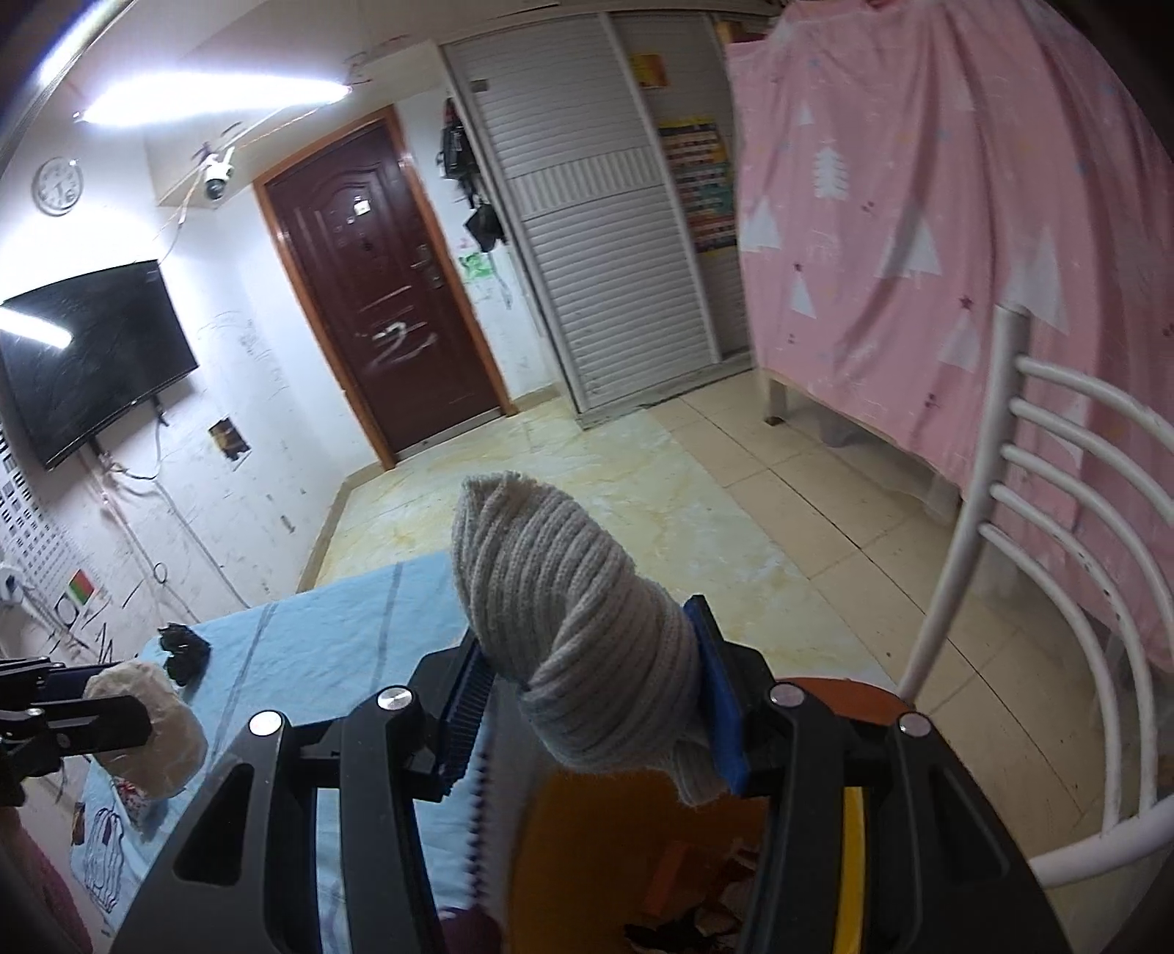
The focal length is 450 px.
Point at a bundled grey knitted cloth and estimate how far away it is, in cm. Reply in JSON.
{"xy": [573, 630], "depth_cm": 8.9}
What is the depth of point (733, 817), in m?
0.323
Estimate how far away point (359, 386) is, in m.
2.377
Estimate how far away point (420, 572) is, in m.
0.314
